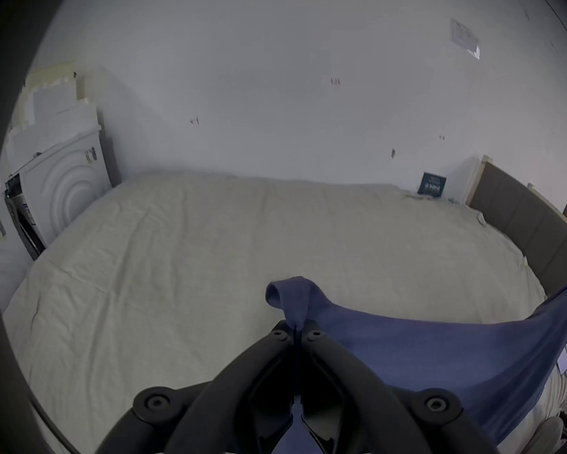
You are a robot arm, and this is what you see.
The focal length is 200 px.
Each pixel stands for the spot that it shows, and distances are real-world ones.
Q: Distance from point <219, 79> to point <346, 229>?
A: around 84.5 cm
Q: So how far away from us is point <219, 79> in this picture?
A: around 72.3 cm
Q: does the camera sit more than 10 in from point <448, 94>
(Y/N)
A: Y
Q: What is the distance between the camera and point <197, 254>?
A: around 47.3 cm
